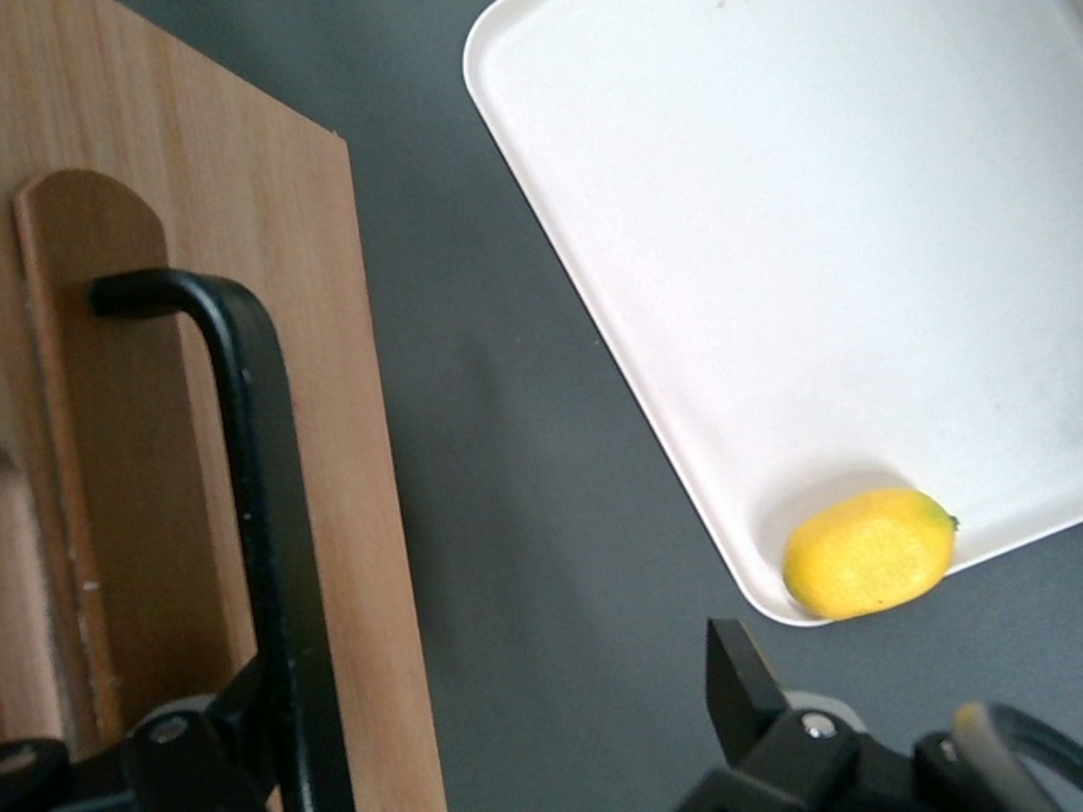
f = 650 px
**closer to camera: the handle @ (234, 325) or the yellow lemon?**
The handle is nearer.

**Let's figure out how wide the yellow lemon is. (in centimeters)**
Maybe 5.2 cm.

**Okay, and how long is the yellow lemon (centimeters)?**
8.3 cm.

